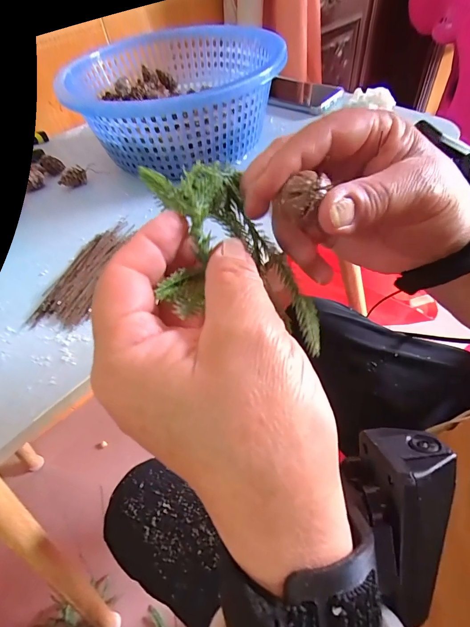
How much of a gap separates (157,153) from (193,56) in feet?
0.778

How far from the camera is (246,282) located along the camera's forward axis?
12.0 centimetres

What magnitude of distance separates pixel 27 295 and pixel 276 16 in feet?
2.330

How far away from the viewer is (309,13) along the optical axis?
2.034ft

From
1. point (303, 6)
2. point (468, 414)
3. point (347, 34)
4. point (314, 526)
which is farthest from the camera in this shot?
point (347, 34)

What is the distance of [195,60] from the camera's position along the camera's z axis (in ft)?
1.685

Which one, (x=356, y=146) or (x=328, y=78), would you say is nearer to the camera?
(x=356, y=146)

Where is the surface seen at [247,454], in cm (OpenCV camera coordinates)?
(0.3, 3.9, 9.3)

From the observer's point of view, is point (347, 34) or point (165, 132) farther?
point (347, 34)

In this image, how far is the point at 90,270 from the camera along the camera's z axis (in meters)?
0.328

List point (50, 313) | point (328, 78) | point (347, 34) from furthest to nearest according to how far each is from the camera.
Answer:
1. point (347, 34)
2. point (328, 78)
3. point (50, 313)

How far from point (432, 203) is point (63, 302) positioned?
0.288m

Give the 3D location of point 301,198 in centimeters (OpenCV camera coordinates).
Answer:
(2.9, -4.9, 14.7)

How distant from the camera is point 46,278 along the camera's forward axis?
336 millimetres

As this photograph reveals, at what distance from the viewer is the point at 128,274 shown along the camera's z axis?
12.7cm

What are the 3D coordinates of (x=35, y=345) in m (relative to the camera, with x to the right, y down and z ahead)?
(-0.166, 0.026, 0.283)

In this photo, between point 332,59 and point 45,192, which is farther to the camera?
point 332,59

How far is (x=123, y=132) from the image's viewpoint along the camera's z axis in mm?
373

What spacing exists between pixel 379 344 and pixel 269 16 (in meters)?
0.676

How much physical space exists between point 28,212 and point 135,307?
1.344 feet

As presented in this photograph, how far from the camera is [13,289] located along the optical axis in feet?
1.081

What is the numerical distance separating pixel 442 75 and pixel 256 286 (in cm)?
195.4

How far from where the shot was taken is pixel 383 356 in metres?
0.449
